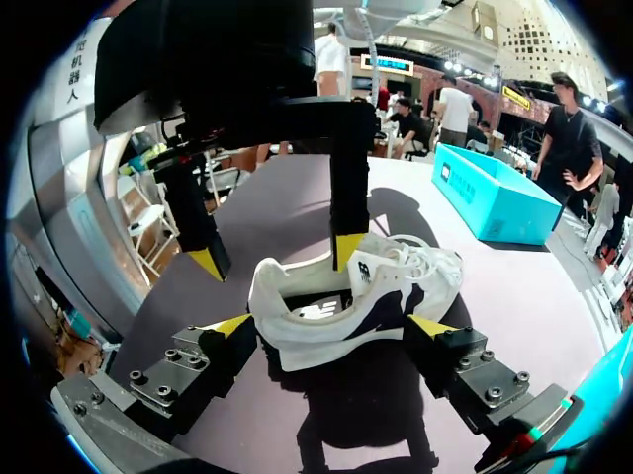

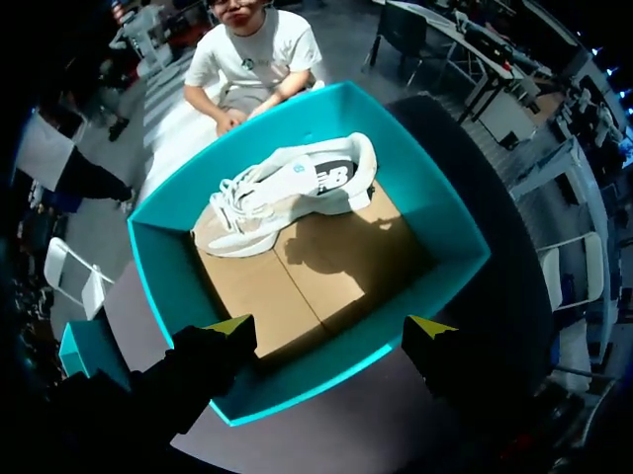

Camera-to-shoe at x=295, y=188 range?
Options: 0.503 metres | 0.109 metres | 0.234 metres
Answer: 0.234 metres
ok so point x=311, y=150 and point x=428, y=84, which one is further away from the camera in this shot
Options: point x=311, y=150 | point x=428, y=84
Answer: point x=428, y=84
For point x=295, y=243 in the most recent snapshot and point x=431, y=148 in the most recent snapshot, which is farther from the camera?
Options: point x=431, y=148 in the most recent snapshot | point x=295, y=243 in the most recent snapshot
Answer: point x=431, y=148 in the most recent snapshot
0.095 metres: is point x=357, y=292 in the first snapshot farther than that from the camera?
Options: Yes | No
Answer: Yes
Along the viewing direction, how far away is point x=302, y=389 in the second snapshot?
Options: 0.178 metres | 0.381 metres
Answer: 0.178 metres
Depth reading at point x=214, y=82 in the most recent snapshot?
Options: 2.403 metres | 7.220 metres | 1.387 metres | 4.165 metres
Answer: 1.387 metres
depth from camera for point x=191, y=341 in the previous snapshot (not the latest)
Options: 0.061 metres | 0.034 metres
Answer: 0.061 metres
